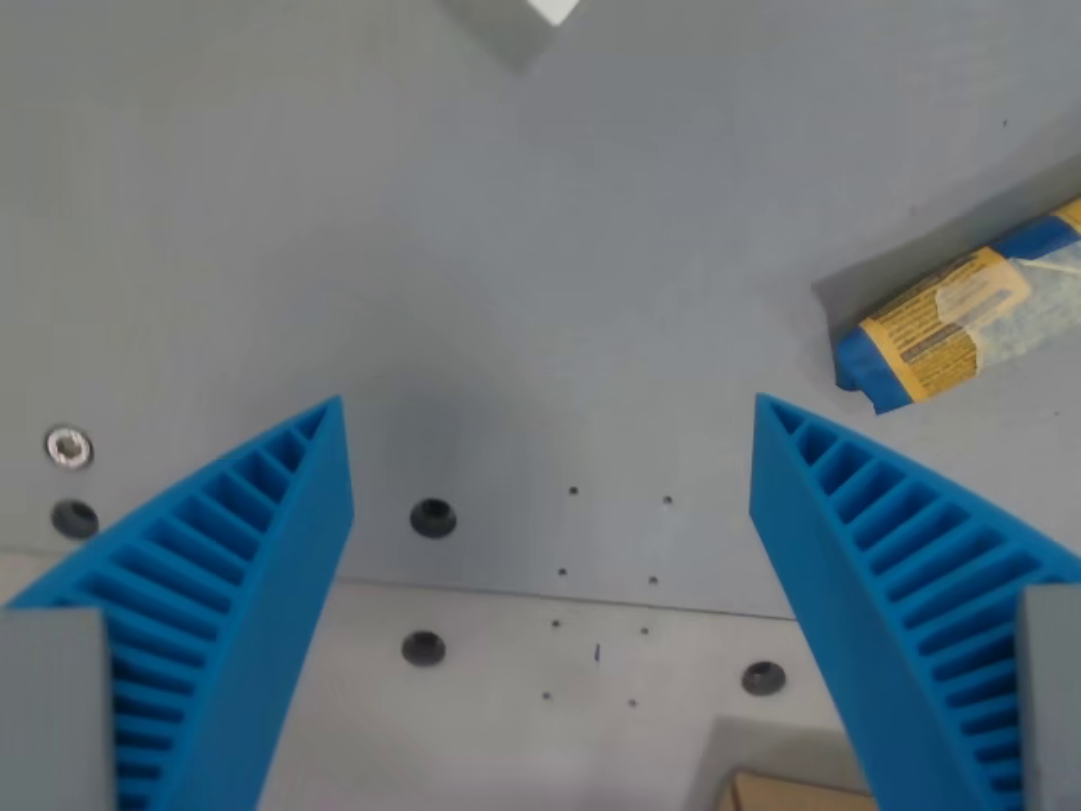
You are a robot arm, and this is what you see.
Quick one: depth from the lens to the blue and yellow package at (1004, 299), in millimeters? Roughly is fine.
327 millimetres

